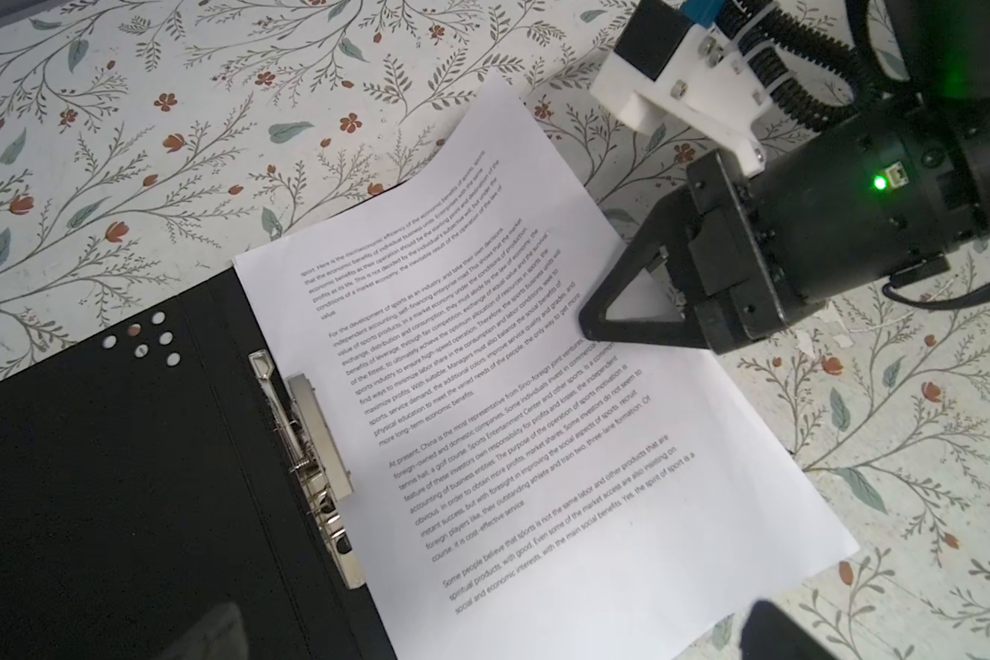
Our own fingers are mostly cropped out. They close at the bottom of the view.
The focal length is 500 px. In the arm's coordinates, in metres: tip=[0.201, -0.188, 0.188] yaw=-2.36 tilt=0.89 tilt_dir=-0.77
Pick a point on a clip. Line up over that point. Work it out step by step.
Clip: pixel (317, 454)
Where the gripper would land: (491, 604)
Gap right in the image ~ -0.091 m
Gap up in the image ~ 0.066 m
Image right, in the arm's axes = (cos(yaw), sin(yaw)) = (cos(-2.36), sin(-2.36)) = (-0.710, -0.704)
Image up, in the arm's axes = (-sin(yaw), cos(yaw)) = (0.704, -0.710)
Move = gap right * image right + gap up * image up = -0.091 * (-0.710, -0.704) + 0.066 * (0.704, -0.710) = (0.111, 0.017) m
Goal = tip + move = (0.201, -0.188) + (0.111, 0.017) = (0.312, -0.171) m
Length of the move = sqrt(0.111**2 + 0.017**2) = 0.112 m
Lined up already (within 0.02 m)? 0.112 >= 0.02, so no
